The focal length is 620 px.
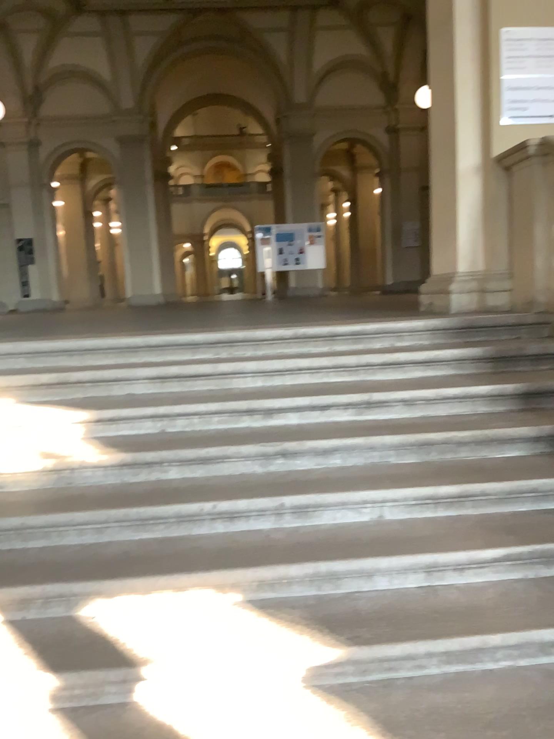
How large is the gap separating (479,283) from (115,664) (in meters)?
3.36

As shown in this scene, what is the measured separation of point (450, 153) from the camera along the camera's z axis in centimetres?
439

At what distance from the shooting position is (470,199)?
13.9ft

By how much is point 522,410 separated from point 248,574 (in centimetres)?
165

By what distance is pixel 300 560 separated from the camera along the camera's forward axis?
224cm

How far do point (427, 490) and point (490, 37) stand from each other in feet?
10.3

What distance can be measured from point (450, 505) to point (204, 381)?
1443mm

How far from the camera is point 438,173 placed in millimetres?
4531

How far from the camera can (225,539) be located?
237 centimetres

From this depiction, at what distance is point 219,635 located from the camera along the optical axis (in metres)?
2.02

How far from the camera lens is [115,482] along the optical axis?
105 inches

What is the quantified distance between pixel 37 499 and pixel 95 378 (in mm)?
842

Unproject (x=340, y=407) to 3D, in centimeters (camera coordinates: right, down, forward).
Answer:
(32, 23, 309)

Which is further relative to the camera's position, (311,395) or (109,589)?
(311,395)

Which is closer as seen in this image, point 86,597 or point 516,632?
point 516,632

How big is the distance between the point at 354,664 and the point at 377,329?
2007 millimetres

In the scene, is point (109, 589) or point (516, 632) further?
point (109, 589)

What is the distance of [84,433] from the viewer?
2963 millimetres

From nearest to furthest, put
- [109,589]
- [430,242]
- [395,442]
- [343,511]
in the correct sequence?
[109,589], [343,511], [395,442], [430,242]

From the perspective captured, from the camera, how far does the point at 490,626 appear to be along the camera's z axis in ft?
6.61

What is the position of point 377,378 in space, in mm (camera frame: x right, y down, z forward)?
(546, 90, 3295)

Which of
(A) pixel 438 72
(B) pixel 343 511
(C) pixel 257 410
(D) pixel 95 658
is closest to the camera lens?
(D) pixel 95 658

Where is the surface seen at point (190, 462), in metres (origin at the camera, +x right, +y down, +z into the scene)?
(-0.38, 0.45, 2.75)
